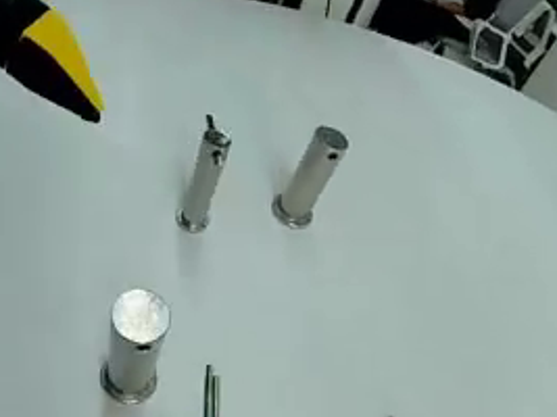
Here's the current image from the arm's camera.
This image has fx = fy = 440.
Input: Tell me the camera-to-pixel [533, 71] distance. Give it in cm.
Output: 303.5 cm
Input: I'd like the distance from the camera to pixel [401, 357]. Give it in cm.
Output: 24.1 cm
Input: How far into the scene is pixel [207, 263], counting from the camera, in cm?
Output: 23.3 cm
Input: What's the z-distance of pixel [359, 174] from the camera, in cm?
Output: 33.7 cm
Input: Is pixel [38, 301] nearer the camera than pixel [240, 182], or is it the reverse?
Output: pixel [38, 301]
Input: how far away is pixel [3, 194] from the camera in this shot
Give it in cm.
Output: 21.4 cm
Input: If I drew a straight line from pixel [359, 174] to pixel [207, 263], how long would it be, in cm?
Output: 15.5 cm
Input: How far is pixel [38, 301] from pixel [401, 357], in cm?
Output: 20.0 cm
